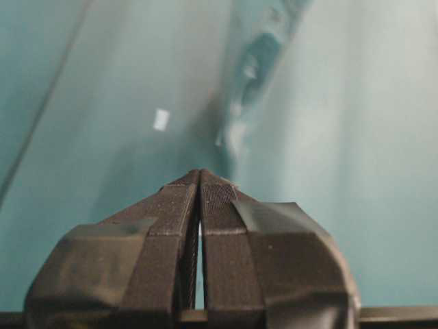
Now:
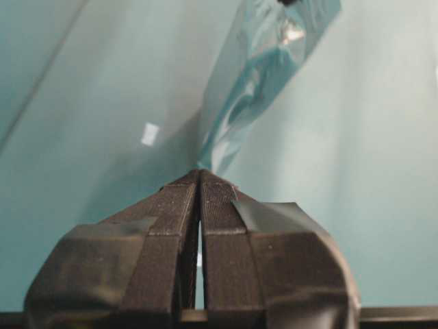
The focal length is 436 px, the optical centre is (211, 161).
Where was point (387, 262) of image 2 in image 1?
[398, 227]
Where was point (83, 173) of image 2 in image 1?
[101, 163]
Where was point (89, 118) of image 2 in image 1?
[103, 112]
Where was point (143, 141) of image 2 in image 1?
[155, 129]
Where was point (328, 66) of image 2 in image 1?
[331, 41]
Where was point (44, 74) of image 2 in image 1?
[59, 74]
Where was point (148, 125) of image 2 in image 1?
[159, 114]
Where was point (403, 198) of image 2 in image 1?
[412, 164]
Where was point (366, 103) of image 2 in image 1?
[371, 74]
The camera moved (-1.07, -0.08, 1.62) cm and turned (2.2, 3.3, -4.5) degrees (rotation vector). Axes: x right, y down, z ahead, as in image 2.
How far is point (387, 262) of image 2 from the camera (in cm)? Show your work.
In image 1: (398, 227)
Lens distortion: small
Without the rotation = (398, 227) rotated by (-2.2, -3.3, 4.5) degrees = (364, 256)
Shift in x = 364 - 387 = -23 px
Pixels from centre = 364 - 211 = 153 px
Depth = (focal length · move right - pixels from centre · move ahead) / shift = (436 · (-1.07) - 153 · 1.62) / (-23) = (-466.52 - 247.86) / (-23) = -714.38 / (-23) = 31.1 cm
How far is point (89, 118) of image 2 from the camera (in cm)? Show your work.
In image 1: (103, 112)
Lens distortion: small
Without the rotation = (103, 112) rotated by (-2.2, -3.3, 4.5) degrees = (80, 119)
Shift in x = 80 - 89 = -9 px, too small to triangulate
Estimated depth ≈ 30.7 cm
